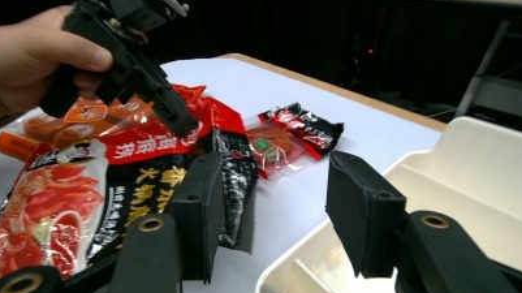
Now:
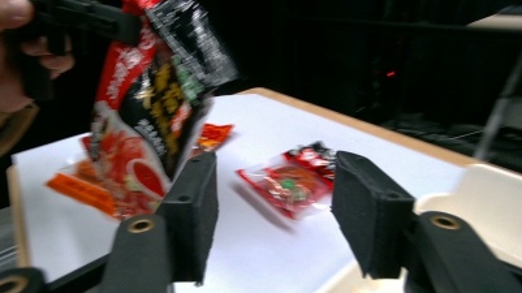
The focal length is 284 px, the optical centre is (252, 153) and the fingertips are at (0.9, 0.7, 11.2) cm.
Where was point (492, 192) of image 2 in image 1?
[474, 146]
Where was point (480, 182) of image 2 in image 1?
[463, 137]
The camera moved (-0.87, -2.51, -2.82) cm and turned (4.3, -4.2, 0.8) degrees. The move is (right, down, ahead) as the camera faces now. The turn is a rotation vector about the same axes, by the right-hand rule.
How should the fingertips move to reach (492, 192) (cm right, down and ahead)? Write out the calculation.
Same point in image 1: (474, 146)
Lens distortion: small
With the camera's turn undone = (474, 146) rotated by (-4.3, 4.2, -0.8) degrees = (510, 164)
Disparity in y = 164 - 192 = -28 px
Pixels from centre = 164 - 153 = 11 px
Depth = (focal length * move down - pixels from centre * move ahead) / disparity = (284 * (-2.51) - 11 * (-2.82)) / (-28) = (-712.84 - (-31.02)) / (-28) = -681.82 / (-28) = 24.4 cm
Right of the camera ~ 20.9 cm
Down from the camera ~ 3.3 cm
From the fingertips = (right, down, depth) - fingertips = (20.9, 3.3, 24.4) - (0.9, 0.7, 11.2) = (20.0, 2.6, 13.2) cm
Between the fingers? no
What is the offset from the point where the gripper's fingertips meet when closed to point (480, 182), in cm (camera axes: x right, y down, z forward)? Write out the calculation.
Same point in image 1: (463, 137)
Lens distortion: small
With the camera's turn undone = (463, 137) rotated by (-4.3, 4.2, -0.8) degrees = (497, 155)
Disparity in y = 155 - 182 = -27 px
Pixels from centre = 155 - 153 = 2 px
Depth = (focal length * move down - pixels from centre * move ahead) / disparity = (284 * (-2.51) - 2 * (-2.82)) / (-27) = (-712.84 - (-5.64)) / (-27) = -707.2 / (-27) = 26.2 cm
Right of the camera ~ 21.4 cm
Down from the camera ~ 2.7 cm
From the fingertips = (right, down, depth) - fingertips = (21.4, 2.7, 26.2) - (0.9, 0.7, 11.2) = (20.5, 2.0, 15.0) cm
Between the fingers? no
